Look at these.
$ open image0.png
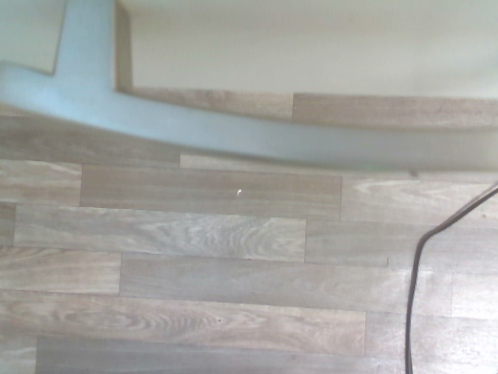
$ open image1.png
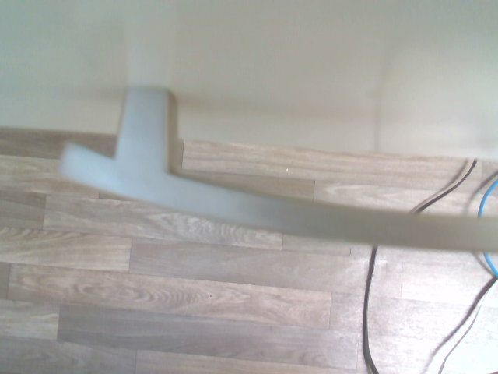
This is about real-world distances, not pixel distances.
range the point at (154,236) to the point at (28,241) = 23.5 centimeters
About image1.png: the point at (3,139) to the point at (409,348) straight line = 83.4 centimeters
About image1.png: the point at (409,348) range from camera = 84.3 centimeters
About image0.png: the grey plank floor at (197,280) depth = 87.4 centimeters
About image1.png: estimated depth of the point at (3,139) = 89.3 centimeters
